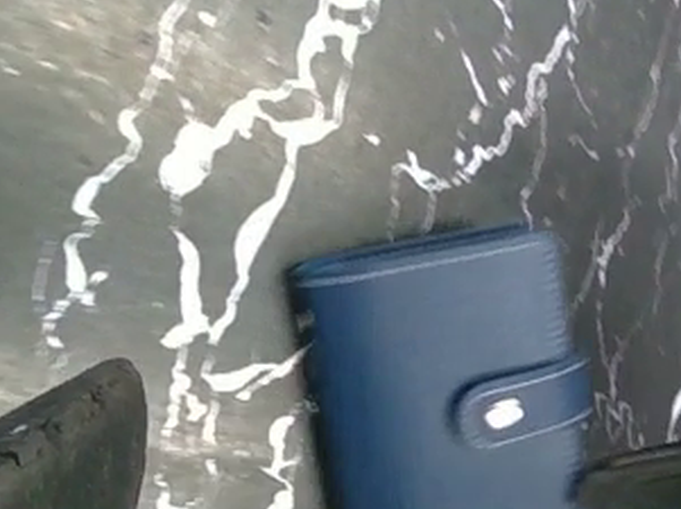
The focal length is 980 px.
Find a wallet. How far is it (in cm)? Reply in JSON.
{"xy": [451, 390], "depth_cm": 28.7}
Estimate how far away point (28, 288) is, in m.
0.250
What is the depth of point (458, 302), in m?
0.284
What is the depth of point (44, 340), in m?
0.254
